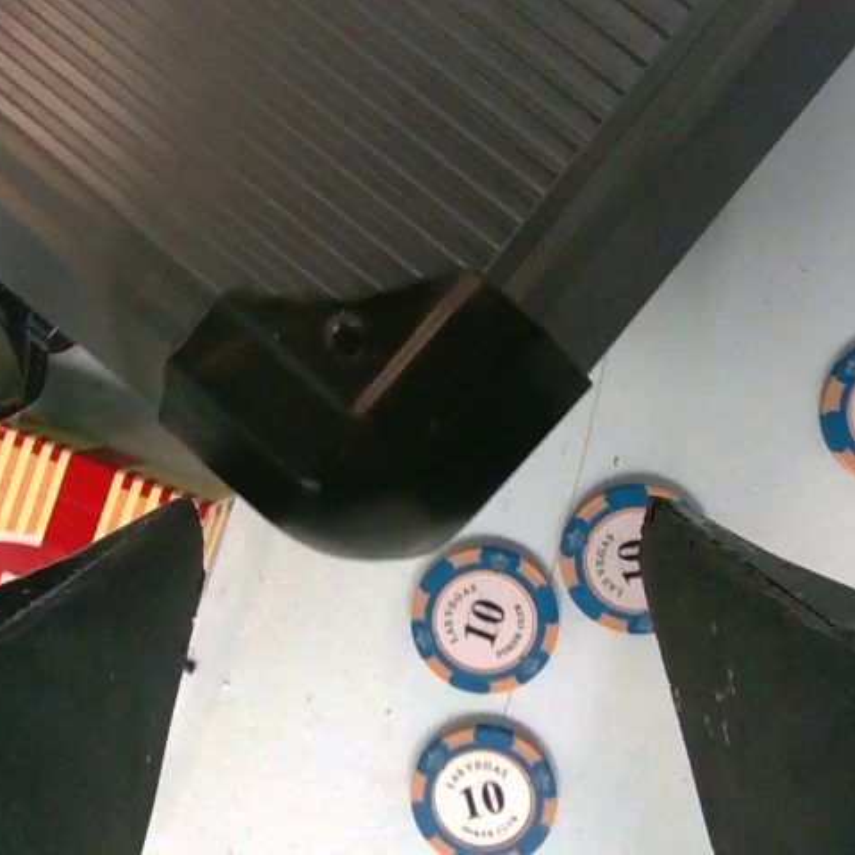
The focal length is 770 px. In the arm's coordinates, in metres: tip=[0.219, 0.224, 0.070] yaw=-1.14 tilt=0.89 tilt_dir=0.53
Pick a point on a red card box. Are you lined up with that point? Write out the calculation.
Red card box: at (43, 516)
Spot straight below the gripper: (419, 518)
Error right in the picture ~ -0.102 m
Error up in the picture ~ -0.006 m
Picture right, in the arm's axes = (cos(yaw), sin(yaw)) = (cos(-1.14), sin(-1.14)) = (0.418, -0.909)
Picture up, in the arm's axes = (-sin(yaw), cos(yaw)) = (0.909, 0.418)
Move = error right * picture right + error up * picture up = -0.102 * (0.418, -0.909) + (-0.006) * (0.909, 0.418) = (-0.048, 0.090) m
Goal = tip + move = (0.219, 0.224) + (-0.048, 0.090) = (0.171, 0.314) m
Length of the move = sqrt((-0.048)**2 + 0.090**2) = 0.102 m
Lined up (within 0.02 m)? 0.102 >= 0.02, so no
